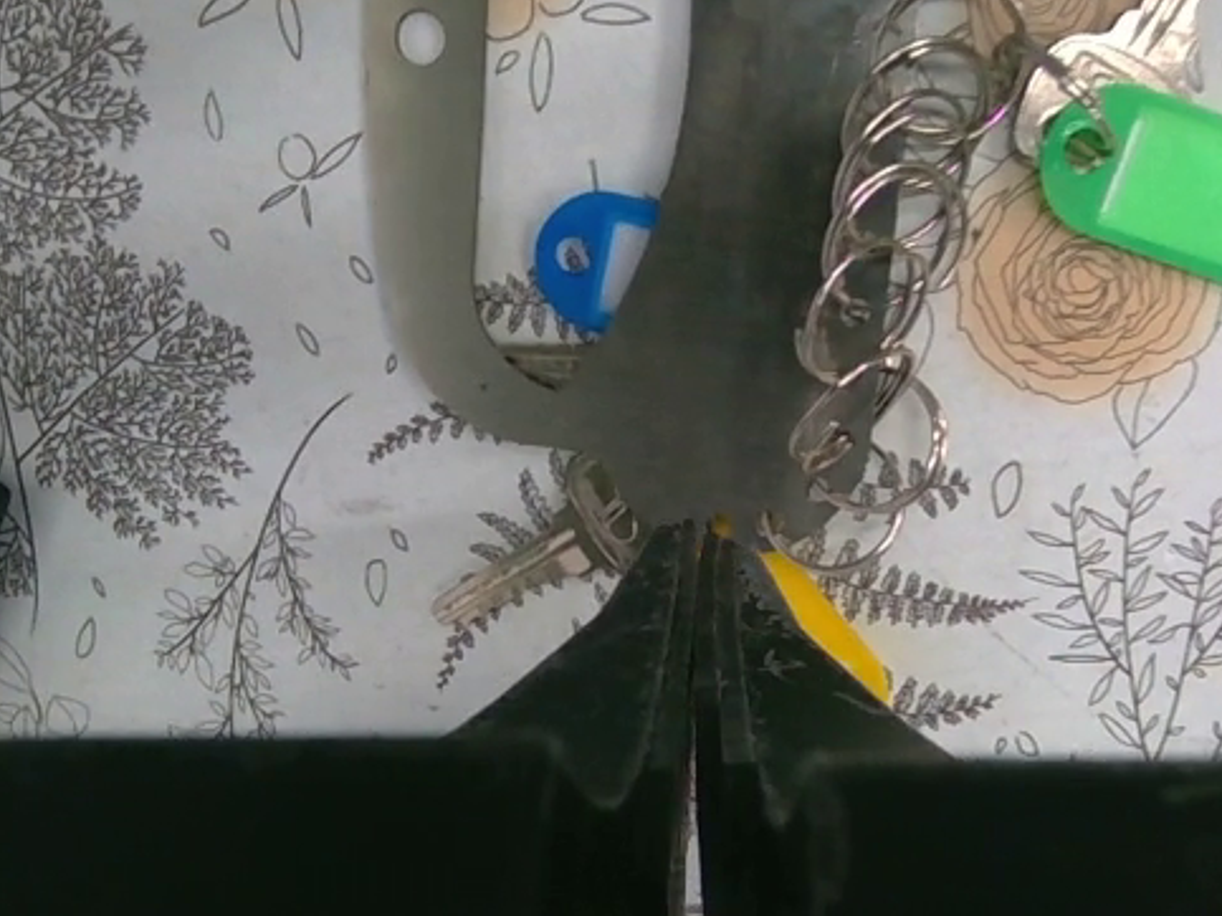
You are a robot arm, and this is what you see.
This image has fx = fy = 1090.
Q: Would a block dropped immediately to the image-left of the green-tagged key at [1187, 188] crowd the space between the green-tagged key at [1187, 188] and the blue tag at [598, 229]?
A: Yes.
Q: Once the picture is rotated 180 degrees, which would have the smaller top-origin y pixel value, the green-tagged key at [1187, 188] or the bare key at [590, 537]?
A: The bare key.
Q: Of the two ends of the x-interval covering the green-tagged key at [1187, 188] and the blue tag at [598, 229], which, right or left, is set by the green-tagged key at [1187, 188]?
A: Right.
